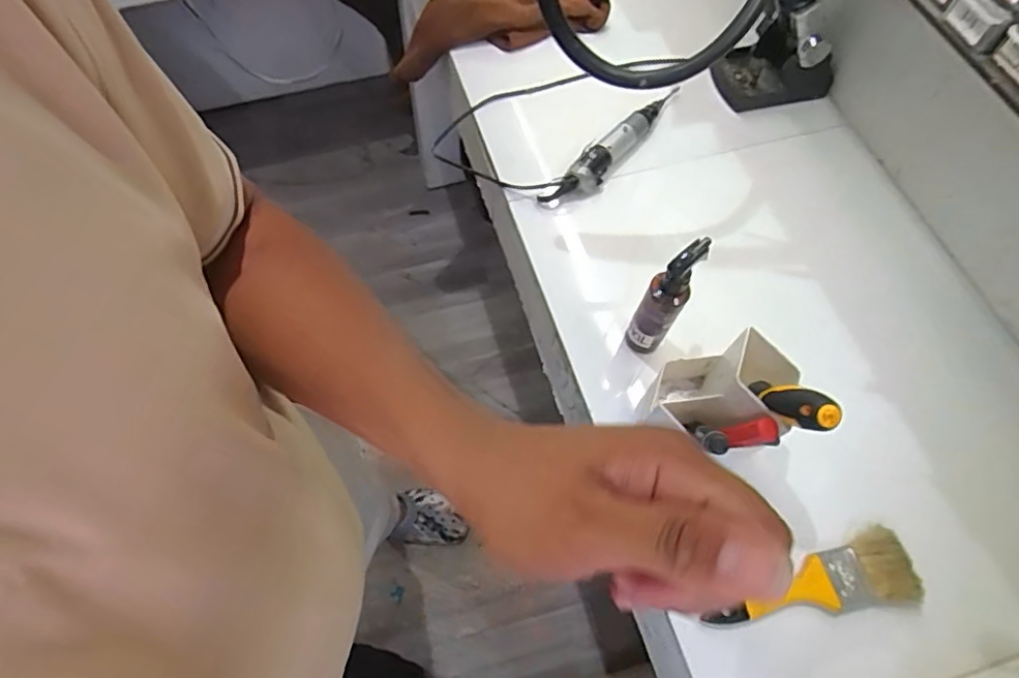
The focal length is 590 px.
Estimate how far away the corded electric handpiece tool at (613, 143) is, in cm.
77.0
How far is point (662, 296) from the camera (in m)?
0.567
